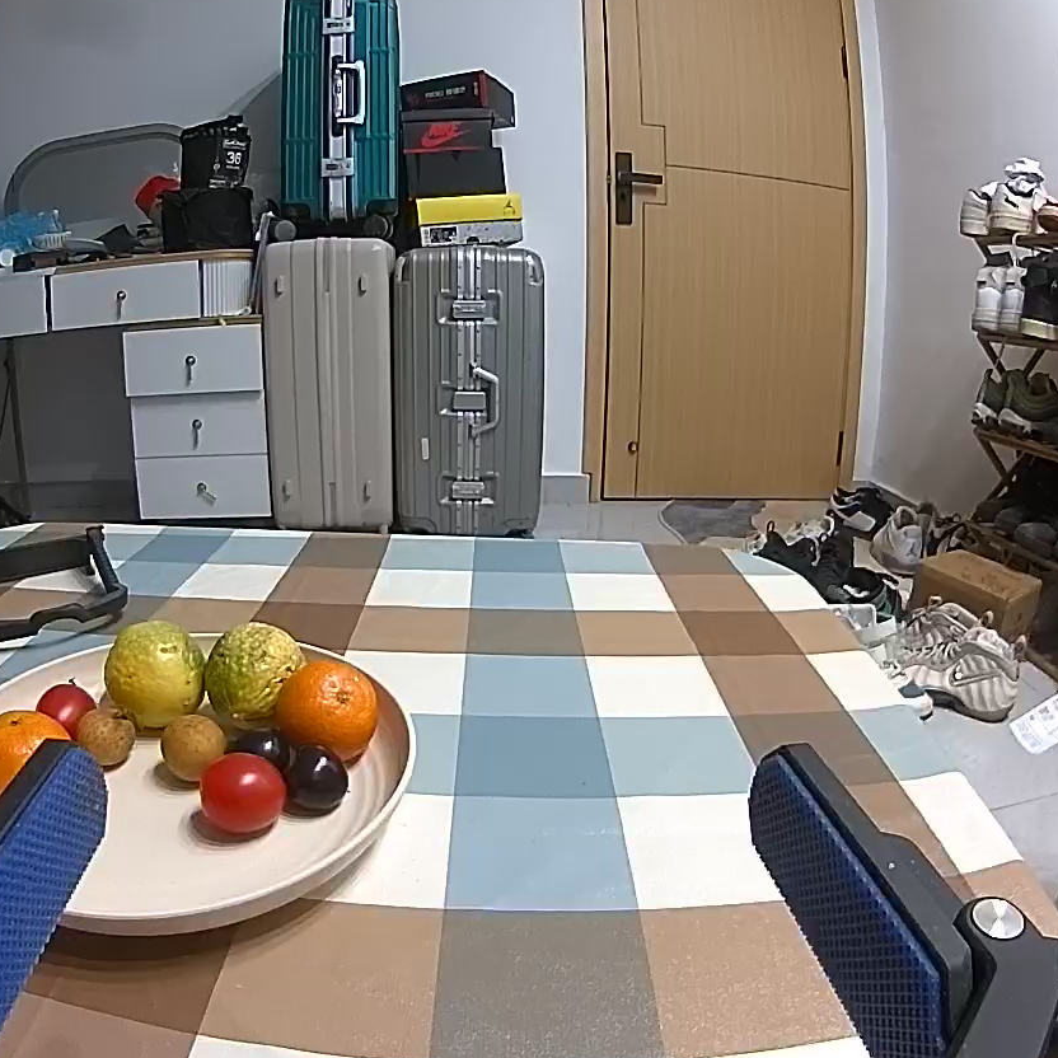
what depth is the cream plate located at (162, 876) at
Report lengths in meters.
0.243 meters.

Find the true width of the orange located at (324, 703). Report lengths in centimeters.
4.0 centimeters.

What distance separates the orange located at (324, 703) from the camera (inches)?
11.8 inches.

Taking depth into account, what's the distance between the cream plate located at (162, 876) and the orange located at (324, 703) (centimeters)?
9.4 centimeters.

